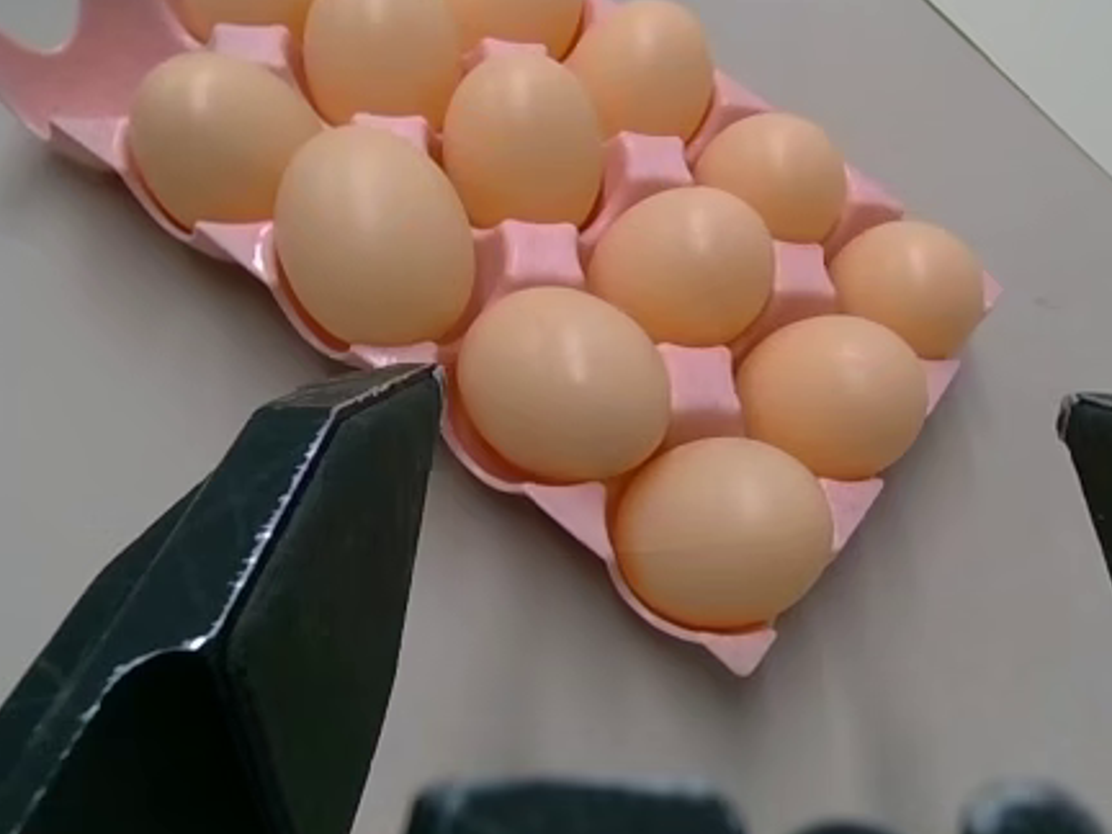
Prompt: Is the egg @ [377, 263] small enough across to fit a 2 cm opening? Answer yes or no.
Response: no

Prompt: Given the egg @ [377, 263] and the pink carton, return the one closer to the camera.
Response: egg

